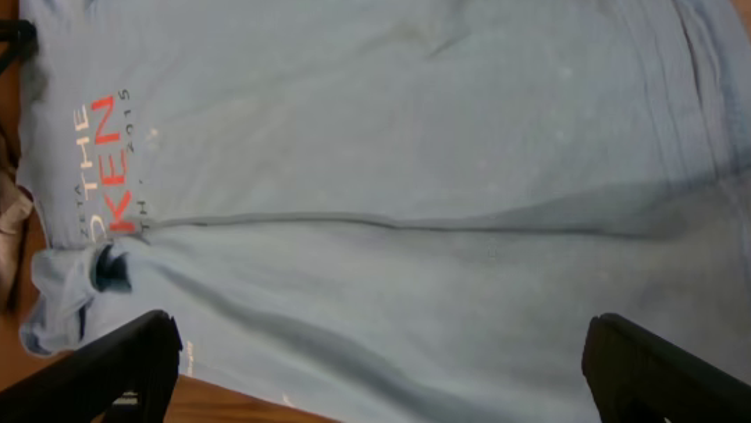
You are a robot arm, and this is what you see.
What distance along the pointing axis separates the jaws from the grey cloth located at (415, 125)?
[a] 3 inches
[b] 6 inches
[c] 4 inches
b

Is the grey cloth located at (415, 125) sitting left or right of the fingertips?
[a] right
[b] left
a

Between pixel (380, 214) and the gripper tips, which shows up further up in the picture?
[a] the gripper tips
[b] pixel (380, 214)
b

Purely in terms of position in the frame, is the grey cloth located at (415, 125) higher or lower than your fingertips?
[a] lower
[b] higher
b

